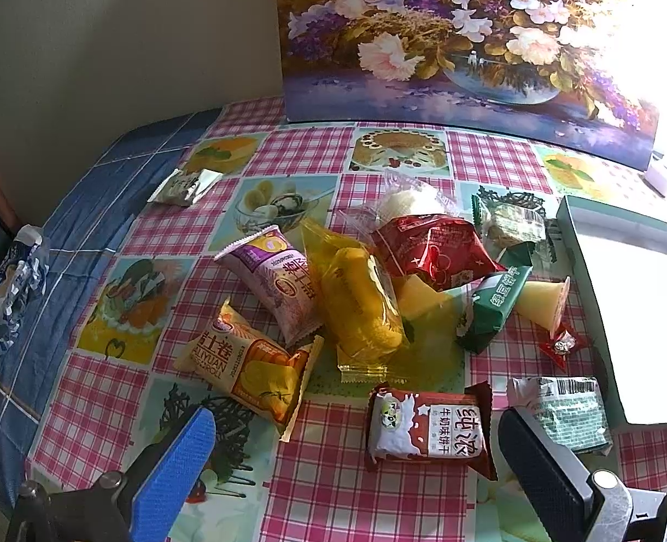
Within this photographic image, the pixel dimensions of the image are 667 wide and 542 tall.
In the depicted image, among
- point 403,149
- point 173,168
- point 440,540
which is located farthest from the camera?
point 173,168

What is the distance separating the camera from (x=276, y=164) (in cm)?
39.7

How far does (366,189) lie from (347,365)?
21.6cm

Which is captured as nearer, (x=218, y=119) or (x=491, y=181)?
(x=491, y=181)

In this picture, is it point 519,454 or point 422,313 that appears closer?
point 519,454

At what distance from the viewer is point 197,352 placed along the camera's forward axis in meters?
0.21

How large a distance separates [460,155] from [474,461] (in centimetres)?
34.1

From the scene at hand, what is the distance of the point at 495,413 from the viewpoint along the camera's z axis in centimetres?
18.8

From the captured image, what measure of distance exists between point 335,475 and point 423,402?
0.07 metres

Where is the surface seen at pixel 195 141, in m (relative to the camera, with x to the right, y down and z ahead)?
(-0.226, -0.218, 0.492)

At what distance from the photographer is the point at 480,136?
15.95 inches

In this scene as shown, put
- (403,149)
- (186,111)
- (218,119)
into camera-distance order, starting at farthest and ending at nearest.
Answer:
(186,111), (218,119), (403,149)

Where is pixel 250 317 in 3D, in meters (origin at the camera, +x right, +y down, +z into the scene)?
(-0.067, 0.036, 0.261)

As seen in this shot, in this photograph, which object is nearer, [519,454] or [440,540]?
[519,454]

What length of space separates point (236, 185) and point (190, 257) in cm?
11.4

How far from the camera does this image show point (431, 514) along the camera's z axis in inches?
5.98

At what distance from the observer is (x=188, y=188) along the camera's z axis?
36.3 centimetres

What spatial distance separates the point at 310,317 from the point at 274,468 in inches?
4.05

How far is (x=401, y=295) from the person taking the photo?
0.816ft

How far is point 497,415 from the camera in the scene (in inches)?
7.35

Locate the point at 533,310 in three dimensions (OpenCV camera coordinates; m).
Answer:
(0.145, 0.025, 0.211)

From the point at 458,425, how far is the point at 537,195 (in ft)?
0.92

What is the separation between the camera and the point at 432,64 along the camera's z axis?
1.248 feet
